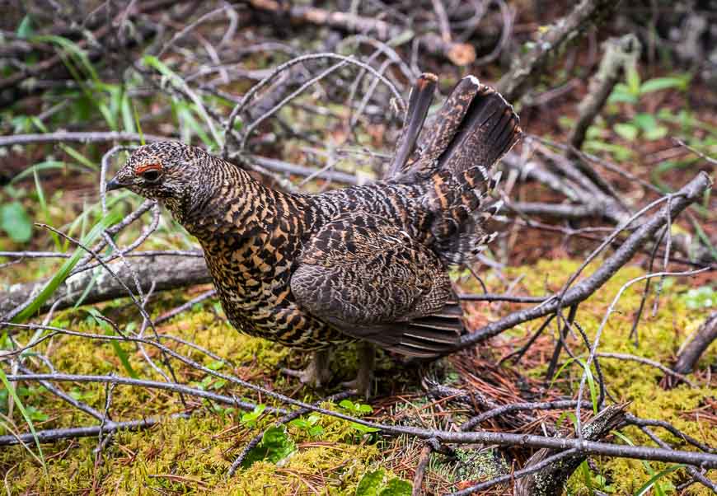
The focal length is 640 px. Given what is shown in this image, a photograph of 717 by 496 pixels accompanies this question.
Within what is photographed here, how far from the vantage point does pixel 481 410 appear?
3.75 meters

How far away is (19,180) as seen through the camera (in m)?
6.47

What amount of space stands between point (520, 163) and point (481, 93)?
2.34 metres

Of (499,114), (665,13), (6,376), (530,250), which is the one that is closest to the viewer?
(6,376)

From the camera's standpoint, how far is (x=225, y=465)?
3.29 metres

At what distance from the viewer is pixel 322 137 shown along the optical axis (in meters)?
7.11

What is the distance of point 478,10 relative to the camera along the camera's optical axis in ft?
25.7

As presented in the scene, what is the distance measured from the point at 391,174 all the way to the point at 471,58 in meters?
2.82

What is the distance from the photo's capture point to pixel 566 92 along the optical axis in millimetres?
8391

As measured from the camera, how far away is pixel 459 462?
3398 mm

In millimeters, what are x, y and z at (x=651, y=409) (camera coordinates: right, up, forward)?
(1802, -996, 3947)

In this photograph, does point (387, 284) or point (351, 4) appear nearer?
point (387, 284)

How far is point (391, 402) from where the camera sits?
382 cm

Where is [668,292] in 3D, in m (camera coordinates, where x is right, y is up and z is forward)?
(2.51, -0.36, 5.20)

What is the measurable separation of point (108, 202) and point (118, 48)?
1.55 metres

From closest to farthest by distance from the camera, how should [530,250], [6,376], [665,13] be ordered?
[6,376]
[530,250]
[665,13]

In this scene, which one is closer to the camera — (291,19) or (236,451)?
(236,451)

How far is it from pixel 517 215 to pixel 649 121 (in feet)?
8.14

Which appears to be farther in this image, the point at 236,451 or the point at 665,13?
the point at 665,13

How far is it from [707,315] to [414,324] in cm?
247

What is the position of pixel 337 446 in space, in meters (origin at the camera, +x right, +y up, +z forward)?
(-0.11, -1.03, 3.34)

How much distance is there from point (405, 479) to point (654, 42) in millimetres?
7407

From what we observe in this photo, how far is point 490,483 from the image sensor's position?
292 cm
